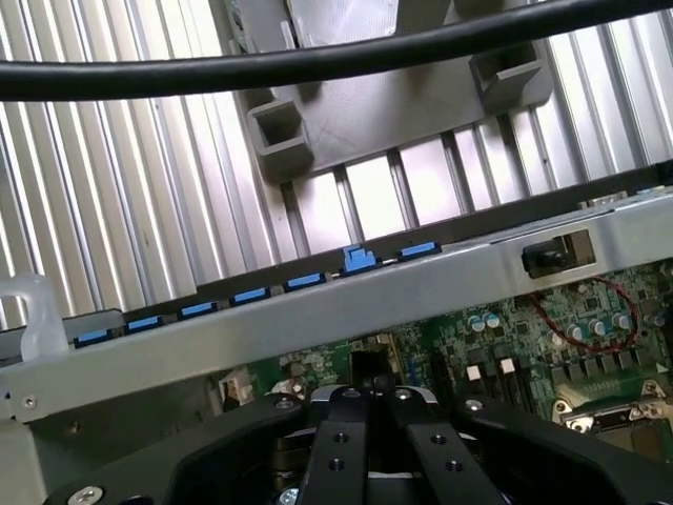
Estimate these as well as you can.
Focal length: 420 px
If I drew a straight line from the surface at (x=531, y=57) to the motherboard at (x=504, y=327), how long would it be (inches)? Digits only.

6.5

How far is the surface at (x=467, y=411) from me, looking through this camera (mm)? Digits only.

102

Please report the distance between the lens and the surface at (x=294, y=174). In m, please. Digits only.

0.292

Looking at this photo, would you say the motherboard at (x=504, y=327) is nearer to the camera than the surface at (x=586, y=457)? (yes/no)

no

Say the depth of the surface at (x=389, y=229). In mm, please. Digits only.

288

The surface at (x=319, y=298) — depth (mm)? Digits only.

121

